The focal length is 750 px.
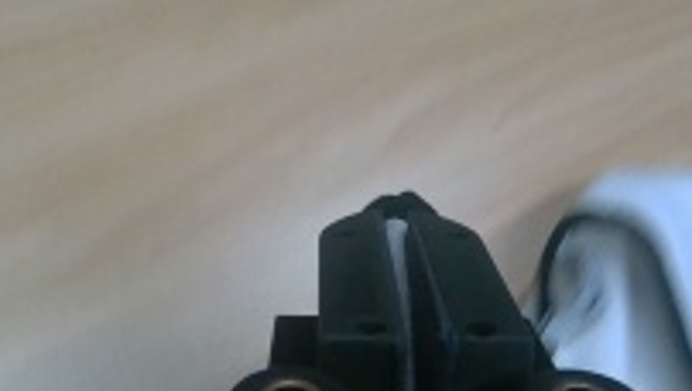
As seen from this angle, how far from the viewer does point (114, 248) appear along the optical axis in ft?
0.718

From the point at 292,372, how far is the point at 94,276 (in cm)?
15.5

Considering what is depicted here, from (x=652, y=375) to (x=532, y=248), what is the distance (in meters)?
0.053

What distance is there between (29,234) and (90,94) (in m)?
0.058

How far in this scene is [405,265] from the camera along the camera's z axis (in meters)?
0.103

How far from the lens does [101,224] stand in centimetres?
22.3

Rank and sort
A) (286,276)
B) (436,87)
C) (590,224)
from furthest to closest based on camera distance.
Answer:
(436,87), (590,224), (286,276)

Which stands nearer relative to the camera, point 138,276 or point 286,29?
point 138,276

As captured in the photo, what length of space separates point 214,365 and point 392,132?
108mm

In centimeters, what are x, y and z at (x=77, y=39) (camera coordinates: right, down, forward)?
(-9.6, -5.6, 26.3)

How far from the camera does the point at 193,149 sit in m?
0.246

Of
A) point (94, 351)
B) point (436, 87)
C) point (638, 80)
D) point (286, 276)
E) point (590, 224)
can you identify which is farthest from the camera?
point (638, 80)

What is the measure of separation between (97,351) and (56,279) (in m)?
0.026

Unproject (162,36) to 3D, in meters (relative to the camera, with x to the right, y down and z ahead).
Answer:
(-0.068, -0.059, 0.273)

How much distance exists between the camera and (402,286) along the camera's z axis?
9.8 centimetres

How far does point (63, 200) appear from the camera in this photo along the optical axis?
0.738ft

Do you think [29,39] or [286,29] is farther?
[286,29]

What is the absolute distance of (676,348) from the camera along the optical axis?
232 millimetres

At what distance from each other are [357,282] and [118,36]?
0.686 ft

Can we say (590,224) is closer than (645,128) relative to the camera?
Yes

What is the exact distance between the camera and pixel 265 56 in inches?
10.90

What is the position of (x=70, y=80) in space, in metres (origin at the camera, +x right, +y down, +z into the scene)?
(-0.095, -0.039, 0.252)

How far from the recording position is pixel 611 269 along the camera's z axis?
0.239 metres
